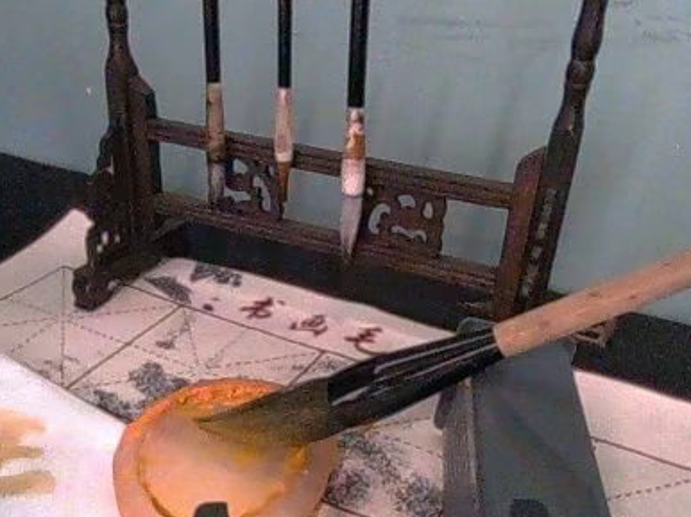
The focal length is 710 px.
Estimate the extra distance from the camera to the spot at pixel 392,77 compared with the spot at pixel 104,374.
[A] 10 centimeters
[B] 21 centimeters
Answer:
[A] 10 centimeters
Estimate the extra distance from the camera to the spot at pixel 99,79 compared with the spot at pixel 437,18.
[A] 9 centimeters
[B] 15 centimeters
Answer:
[B] 15 centimeters
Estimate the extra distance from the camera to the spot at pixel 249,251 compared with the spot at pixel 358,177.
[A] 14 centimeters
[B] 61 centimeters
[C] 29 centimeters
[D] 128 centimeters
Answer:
[A] 14 centimeters
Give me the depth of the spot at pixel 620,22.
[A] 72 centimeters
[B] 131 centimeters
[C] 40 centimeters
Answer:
[C] 40 centimeters
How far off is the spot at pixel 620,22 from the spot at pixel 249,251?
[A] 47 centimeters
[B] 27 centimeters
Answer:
[B] 27 centimeters
